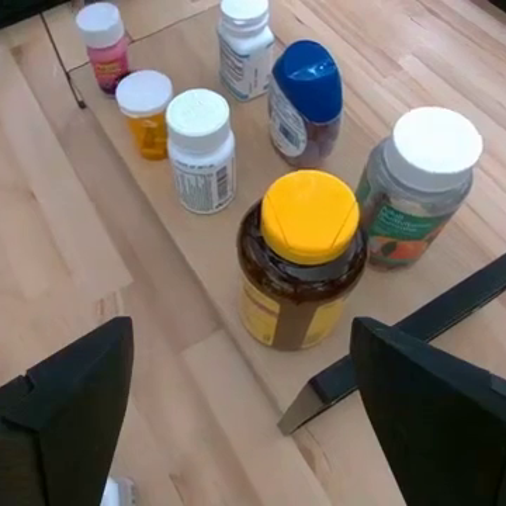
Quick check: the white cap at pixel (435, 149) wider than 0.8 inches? yes
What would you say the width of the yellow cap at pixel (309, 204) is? about 1.8 inches
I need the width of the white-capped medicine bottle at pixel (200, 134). about 1.8 inches
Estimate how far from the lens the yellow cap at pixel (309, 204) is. about 8.8 inches
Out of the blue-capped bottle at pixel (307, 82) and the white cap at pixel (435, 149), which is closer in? the white cap
